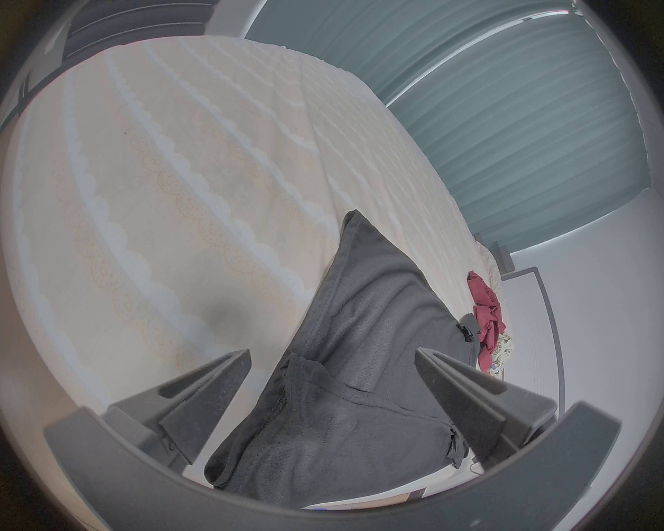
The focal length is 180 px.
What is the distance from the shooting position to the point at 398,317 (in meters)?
0.223

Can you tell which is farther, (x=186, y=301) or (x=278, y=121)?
(x=278, y=121)

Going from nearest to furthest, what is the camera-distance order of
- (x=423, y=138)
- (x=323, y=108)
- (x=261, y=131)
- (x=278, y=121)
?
(x=261, y=131) < (x=278, y=121) < (x=323, y=108) < (x=423, y=138)

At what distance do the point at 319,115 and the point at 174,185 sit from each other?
1.009 ft

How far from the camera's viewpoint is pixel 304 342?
136mm

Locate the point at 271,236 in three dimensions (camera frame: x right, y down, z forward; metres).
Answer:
(-0.053, -0.025, 0.154)

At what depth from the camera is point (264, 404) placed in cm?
10.1

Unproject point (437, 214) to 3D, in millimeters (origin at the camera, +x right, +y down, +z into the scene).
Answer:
(382, -180, 571)

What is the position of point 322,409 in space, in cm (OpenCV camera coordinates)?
(-0.7, 11.7, 12.1)

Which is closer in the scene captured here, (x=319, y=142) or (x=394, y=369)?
(x=394, y=369)

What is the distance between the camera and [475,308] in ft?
1.806

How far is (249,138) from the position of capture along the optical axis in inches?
6.68

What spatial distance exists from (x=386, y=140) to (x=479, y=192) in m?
1.313

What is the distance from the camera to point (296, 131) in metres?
0.223

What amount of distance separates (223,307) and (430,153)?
1669 millimetres

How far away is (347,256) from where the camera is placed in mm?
193

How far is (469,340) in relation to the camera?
40.0 centimetres

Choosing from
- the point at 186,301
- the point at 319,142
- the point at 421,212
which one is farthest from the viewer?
the point at 421,212

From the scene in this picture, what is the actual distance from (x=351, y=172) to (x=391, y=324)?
242 mm

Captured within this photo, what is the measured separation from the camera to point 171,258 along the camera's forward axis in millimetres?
98

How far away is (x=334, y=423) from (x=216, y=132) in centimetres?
30.4

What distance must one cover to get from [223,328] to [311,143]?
254mm
